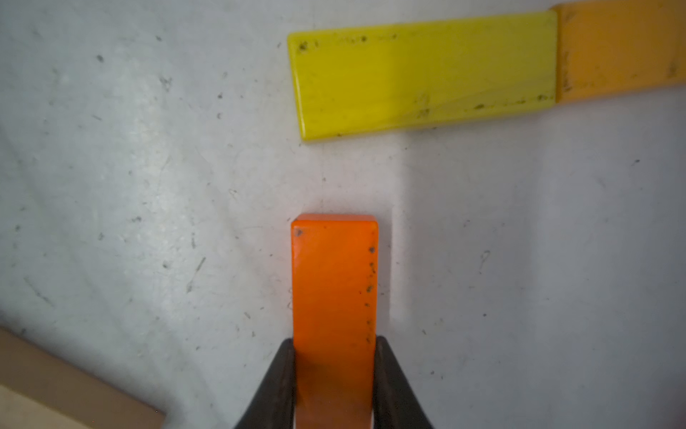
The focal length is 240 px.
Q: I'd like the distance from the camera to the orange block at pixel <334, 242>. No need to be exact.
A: approx. 8 cm
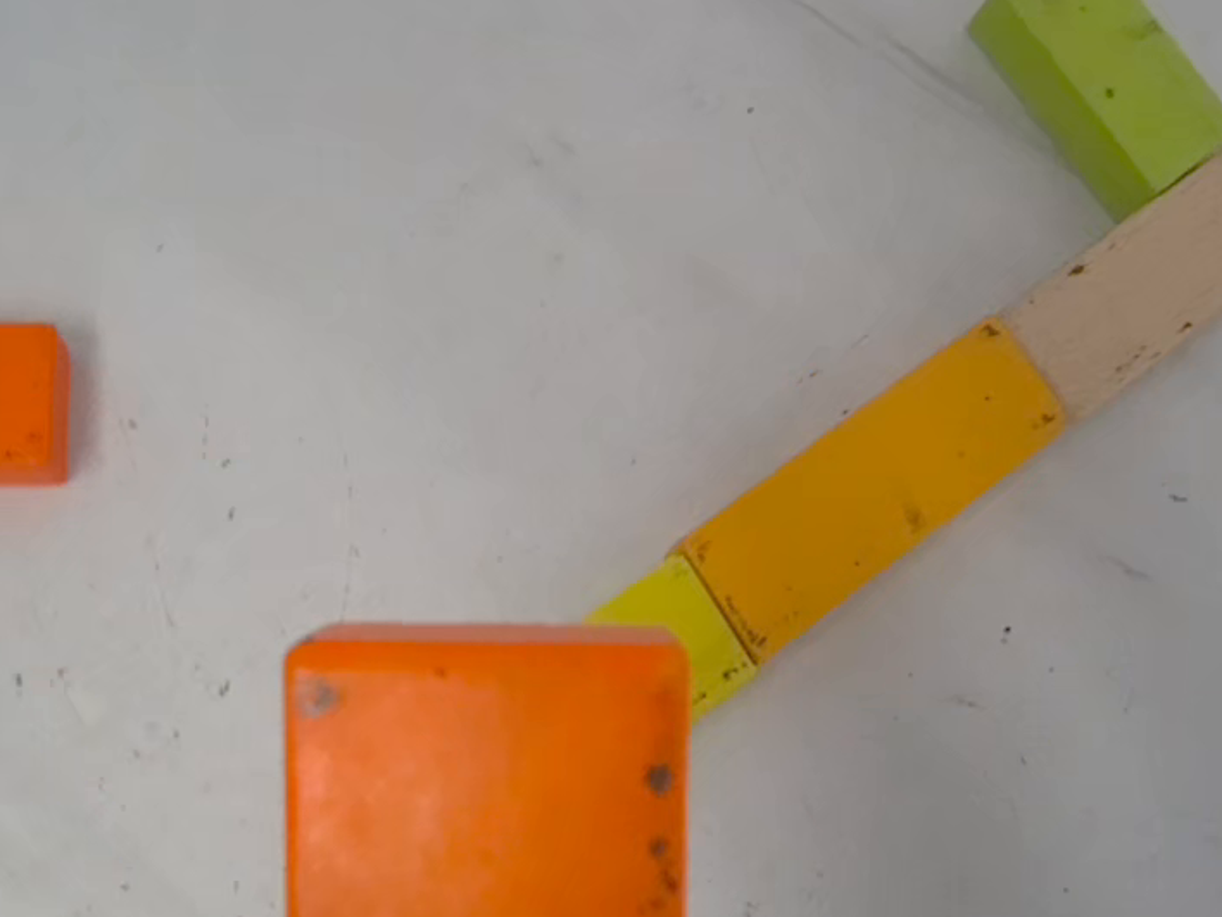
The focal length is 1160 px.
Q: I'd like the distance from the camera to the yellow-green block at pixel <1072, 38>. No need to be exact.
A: approx. 27 cm
